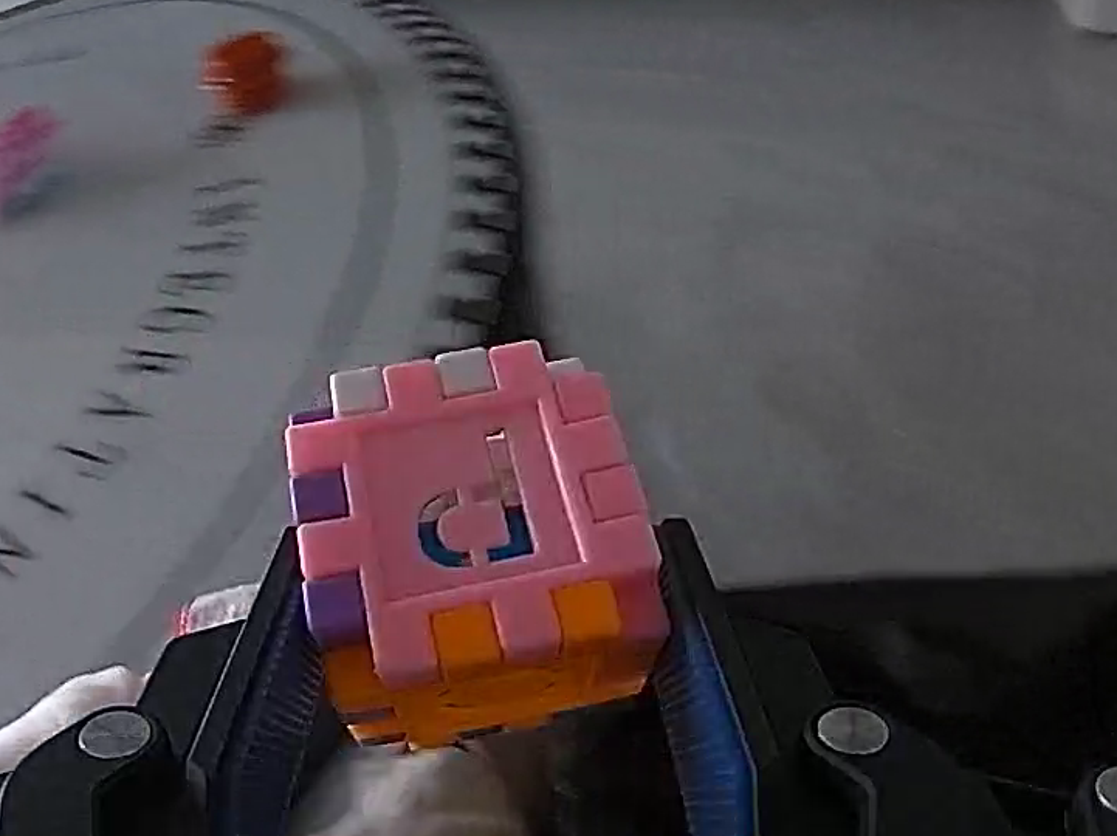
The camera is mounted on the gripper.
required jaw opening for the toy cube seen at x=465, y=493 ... 0.04 meters
